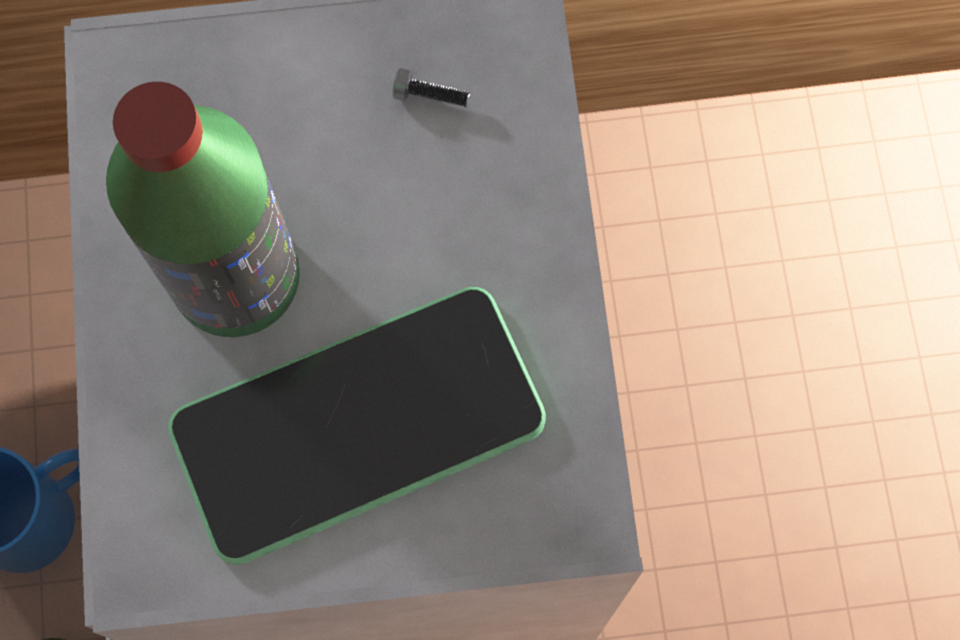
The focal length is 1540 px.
Operator: How much more distant than the phone seen at (355, 425) is the spot at pixel (22, 496), in metres?
Robot: The spot at pixel (22, 496) sits 0.60 metres further back.
Operator: For this photo, is the bottle seen at (201, 211) or the bolt seen at (426, 90) closer to the camera?
Robot: It's the bottle.
Operator: how far away is the mug seen at (47, 514) from the camera in this shot
(in metres)
Robot: The camera is 1.21 metres from the mug seen at (47, 514).
Operator: The phone seen at (355, 425) to the bolt seen at (426, 90), how far, in metres?
Robot: Best guess: 0.17 metres.
